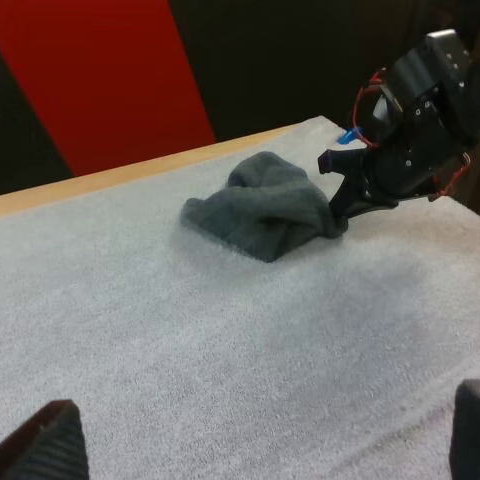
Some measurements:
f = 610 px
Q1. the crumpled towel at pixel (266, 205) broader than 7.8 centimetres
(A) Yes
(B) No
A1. (A)

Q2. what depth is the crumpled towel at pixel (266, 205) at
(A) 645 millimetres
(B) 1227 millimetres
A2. (A)

